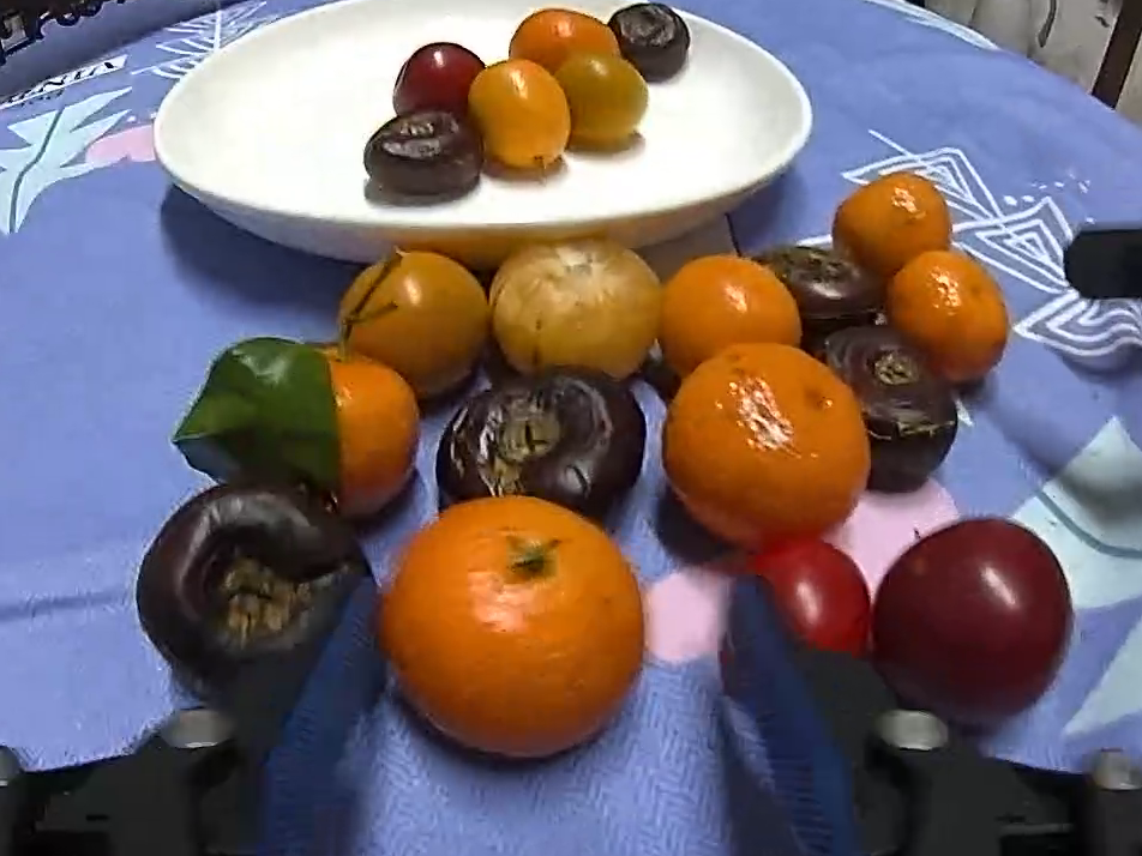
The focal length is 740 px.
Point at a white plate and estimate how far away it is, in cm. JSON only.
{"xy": [266, 132], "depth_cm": 27.7}
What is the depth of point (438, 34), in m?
0.35
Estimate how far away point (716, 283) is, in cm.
17.6
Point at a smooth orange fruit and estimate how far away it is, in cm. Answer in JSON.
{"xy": [514, 608], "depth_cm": 11.0}
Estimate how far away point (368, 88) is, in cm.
31.6
